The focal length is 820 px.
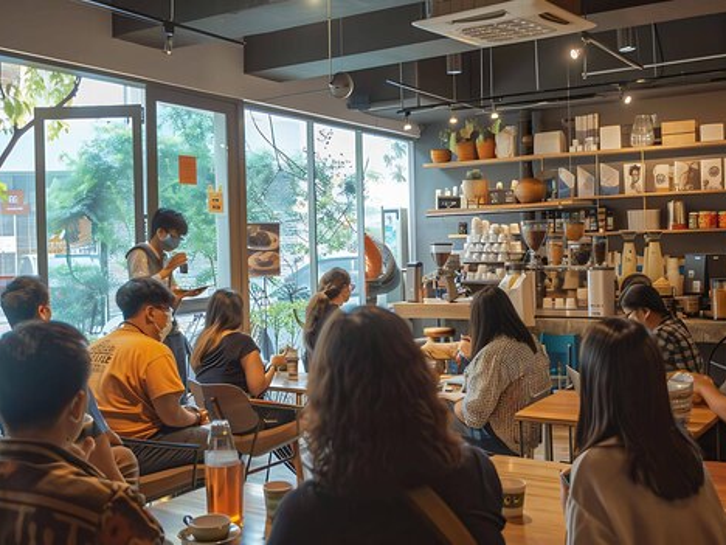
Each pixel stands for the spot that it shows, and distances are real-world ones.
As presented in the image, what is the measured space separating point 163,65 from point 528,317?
11.0 ft

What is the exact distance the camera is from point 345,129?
8963 mm

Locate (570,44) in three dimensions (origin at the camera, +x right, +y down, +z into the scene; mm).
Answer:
(2227, -2455, 8684)

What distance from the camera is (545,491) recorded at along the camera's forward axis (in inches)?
98.3

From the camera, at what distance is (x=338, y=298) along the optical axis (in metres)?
5.34

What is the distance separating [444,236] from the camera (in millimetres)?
10138

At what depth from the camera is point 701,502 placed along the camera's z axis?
179 cm

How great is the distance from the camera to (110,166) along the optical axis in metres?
6.14

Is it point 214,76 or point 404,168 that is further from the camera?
point 404,168

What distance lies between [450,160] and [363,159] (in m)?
1.03

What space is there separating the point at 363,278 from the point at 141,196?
11.2 feet

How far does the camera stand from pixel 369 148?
9487 mm

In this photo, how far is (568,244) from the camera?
6305 millimetres

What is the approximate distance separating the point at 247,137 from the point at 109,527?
244 inches

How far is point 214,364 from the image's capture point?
451cm

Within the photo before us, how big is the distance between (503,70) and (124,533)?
27.4ft

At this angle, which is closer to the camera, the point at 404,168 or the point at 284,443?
the point at 284,443

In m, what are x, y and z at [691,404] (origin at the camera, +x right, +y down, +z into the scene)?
(1.39, 0.56, 3.39)

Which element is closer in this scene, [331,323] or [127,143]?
[331,323]

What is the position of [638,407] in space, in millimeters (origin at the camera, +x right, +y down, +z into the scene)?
(621, 304, 1811)

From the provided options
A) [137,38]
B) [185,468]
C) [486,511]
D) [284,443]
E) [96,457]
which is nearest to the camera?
[486,511]

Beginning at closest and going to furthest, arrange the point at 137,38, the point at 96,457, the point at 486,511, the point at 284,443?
the point at 486,511
the point at 96,457
the point at 284,443
the point at 137,38

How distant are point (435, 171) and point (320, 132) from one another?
2.01 meters
